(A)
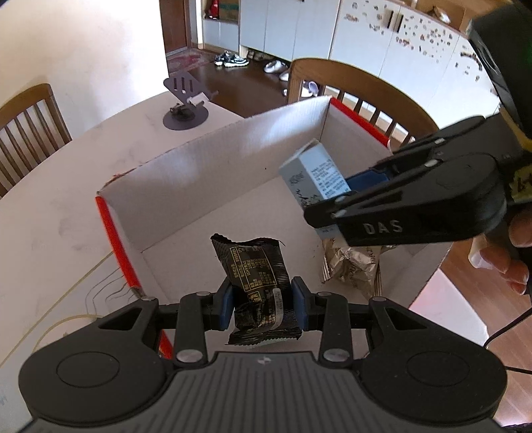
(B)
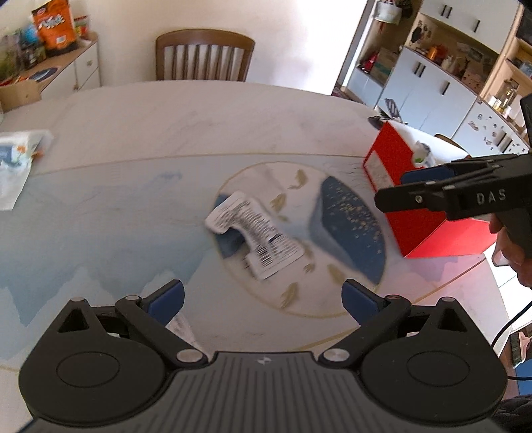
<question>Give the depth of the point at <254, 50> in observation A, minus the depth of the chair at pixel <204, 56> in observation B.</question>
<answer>111.5cm</answer>
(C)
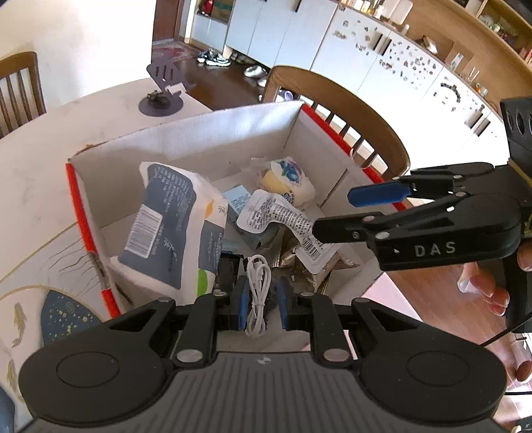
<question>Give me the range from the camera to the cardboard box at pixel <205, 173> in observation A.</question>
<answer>25.0cm</answer>
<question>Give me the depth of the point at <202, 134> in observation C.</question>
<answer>24.6cm</answer>
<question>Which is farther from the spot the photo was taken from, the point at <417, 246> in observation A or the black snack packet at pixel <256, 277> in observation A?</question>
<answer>the point at <417, 246> in observation A</answer>
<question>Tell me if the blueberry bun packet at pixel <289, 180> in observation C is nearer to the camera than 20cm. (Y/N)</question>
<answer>N</answer>
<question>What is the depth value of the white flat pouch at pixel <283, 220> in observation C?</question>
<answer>25.4cm</answer>
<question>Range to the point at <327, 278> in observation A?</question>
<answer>24.1cm</answer>
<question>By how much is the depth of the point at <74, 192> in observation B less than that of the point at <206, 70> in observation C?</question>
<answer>176.3cm</answer>
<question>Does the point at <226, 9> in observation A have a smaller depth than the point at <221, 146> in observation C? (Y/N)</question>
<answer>N</answer>
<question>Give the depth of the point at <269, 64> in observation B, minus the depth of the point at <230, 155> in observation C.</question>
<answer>84.0cm</answer>
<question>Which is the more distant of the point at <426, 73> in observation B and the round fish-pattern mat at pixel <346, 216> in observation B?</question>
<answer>the point at <426, 73> in observation B</answer>
